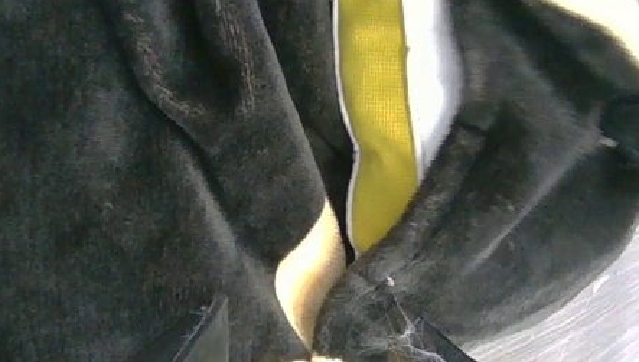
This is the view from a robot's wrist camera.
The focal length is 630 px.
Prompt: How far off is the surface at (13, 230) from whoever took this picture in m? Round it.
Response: The surface at (13, 230) appears at a camera distance of 0.19 m.

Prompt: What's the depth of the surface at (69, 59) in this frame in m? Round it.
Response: Looking through the camera, the surface at (69, 59) is about 0.20 m away.

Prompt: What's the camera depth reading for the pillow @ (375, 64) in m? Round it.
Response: The camera depth at the pillow @ (375, 64) is 0.23 m.

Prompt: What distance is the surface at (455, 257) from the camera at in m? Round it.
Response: The picture puts the surface at (455, 257) at a depth of 0.23 m.

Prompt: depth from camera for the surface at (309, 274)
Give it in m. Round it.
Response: The distance between the lens and the surface at (309, 274) is 0.26 m.

